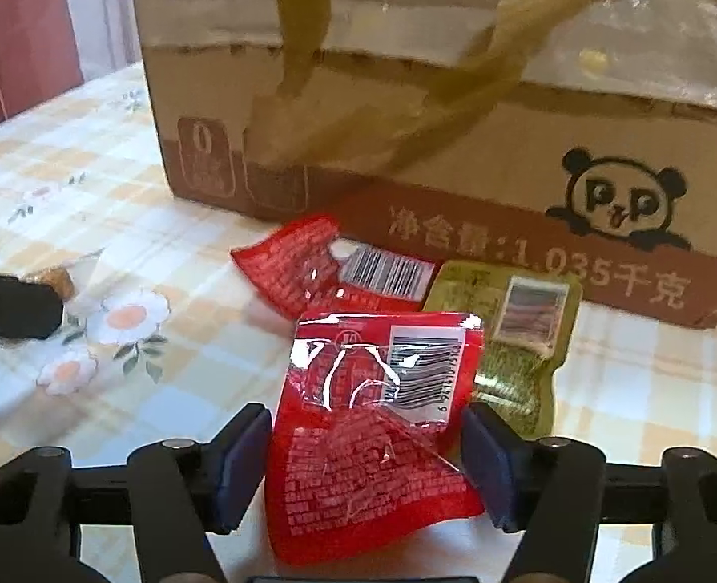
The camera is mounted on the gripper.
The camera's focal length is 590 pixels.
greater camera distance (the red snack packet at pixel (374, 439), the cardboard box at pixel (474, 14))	the cardboard box
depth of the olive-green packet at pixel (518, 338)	20.6 cm
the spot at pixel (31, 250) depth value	29.5 cm
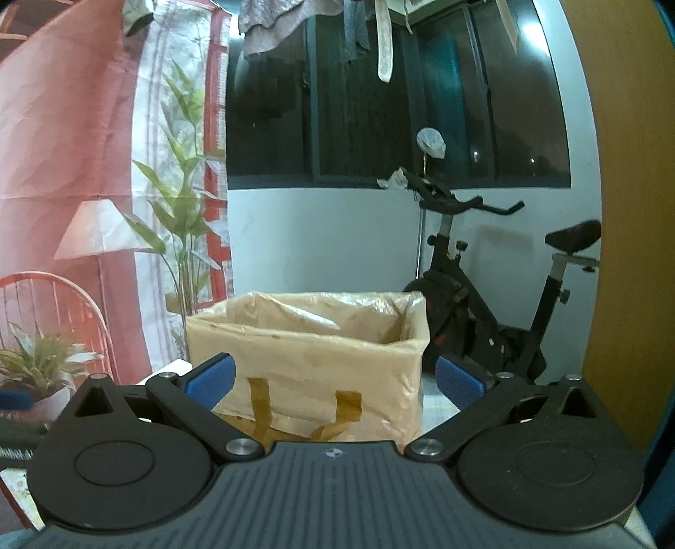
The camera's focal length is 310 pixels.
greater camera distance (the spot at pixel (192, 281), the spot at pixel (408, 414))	the spot at pixel (192, 281)
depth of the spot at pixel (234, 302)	48.6 cm
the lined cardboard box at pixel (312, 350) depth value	32.0 cm
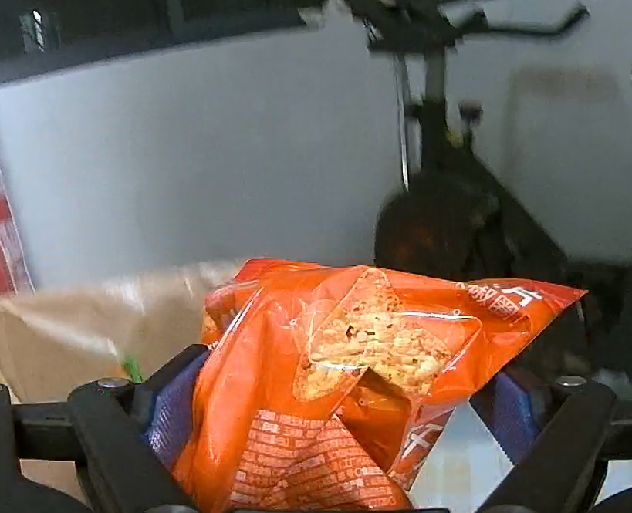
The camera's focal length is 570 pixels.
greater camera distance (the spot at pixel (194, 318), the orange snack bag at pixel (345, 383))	the spot at pixel (194, 318)
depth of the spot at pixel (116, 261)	130.2 cm
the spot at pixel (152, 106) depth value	130.2 cm
